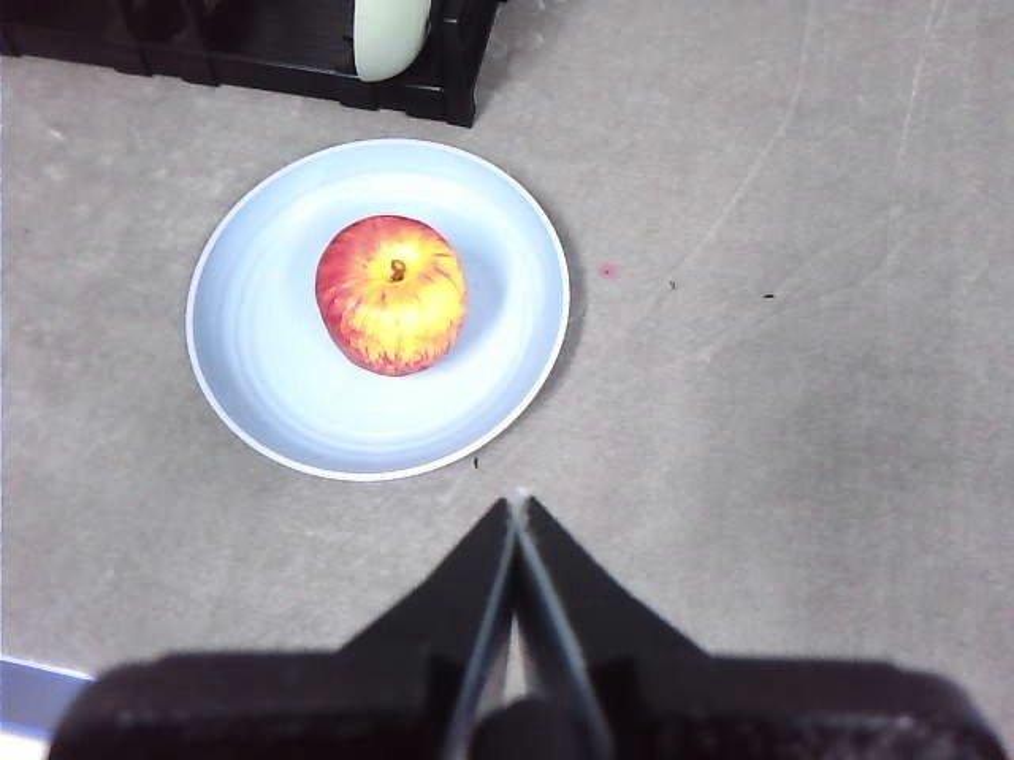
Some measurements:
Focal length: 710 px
Which has the narrower real-world width, the blue plate at 279,383 or the apple?
apple
The location of the rack at 287,46: how do I move the apple at 392,293 there, using the camera's left/right, up/down and forward/back? Give it in mm. Count right and down and forward as positive.
-91, -174, +136
Is the blue plate at 279,383 down or up from the rack at 287,46 as it appears in the image?
down
